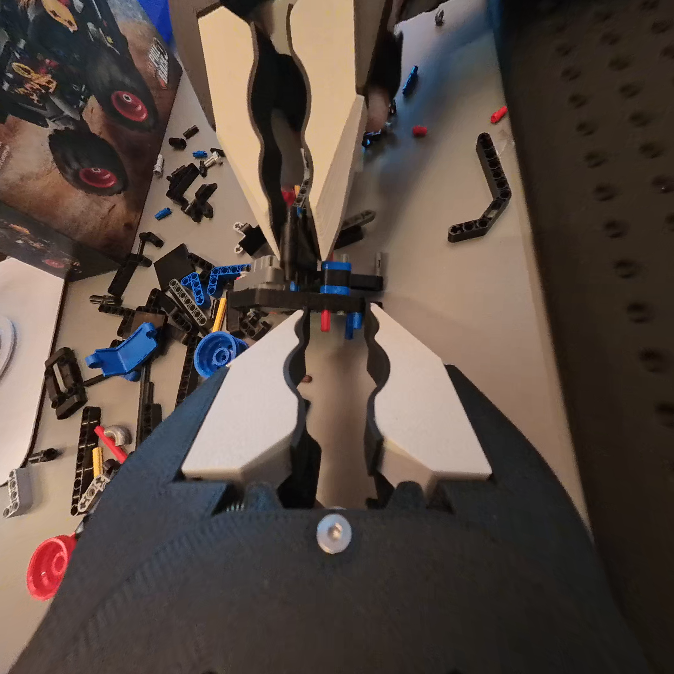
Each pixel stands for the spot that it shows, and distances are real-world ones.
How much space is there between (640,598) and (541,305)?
12.3 centimetres

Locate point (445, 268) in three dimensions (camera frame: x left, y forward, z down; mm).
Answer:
(-67, 175, -42)

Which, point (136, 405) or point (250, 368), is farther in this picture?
point (136, 405)

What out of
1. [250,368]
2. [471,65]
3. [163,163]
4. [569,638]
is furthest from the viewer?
[163,163]

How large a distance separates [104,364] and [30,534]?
0.130 meters

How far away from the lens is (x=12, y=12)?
0.610 feet

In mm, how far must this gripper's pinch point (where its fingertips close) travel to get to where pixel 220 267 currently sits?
116

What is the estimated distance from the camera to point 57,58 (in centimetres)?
20.8

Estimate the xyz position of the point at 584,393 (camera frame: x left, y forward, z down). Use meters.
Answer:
(-0.113, 0.129, 0.026)

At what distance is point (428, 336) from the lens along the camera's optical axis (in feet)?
0.543

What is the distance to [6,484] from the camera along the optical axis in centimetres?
21.7

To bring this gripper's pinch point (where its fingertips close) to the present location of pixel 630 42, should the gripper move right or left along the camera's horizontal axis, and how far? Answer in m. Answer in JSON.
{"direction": "right", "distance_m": 0.169}

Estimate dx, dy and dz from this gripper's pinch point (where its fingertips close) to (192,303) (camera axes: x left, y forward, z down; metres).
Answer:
(0.107, 0.059, -0.009)

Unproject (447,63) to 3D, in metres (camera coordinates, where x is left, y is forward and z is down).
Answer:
(-0.087, 0.223, -0.216)

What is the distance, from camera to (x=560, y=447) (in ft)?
0.438

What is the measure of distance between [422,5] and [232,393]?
27.6 centimetres

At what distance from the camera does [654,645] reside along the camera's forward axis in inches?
3.91

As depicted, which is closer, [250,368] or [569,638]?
[569,638]

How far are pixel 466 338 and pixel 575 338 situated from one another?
48 mm

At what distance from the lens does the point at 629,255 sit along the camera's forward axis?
5.19 inches

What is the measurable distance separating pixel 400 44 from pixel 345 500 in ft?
0.726

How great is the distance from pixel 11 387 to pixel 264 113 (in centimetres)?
30.8

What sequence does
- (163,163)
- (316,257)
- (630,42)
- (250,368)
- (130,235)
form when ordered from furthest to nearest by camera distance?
(163,163), (130,235), (630,42), (316,257), (250,368)

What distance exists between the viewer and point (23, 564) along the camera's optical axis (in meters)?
0.192

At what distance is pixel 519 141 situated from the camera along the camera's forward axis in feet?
0.589

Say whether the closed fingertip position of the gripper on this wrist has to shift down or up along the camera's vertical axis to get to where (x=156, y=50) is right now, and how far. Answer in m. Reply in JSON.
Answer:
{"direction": "up", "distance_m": 0.282}

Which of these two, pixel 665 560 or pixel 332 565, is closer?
pixel 332 565
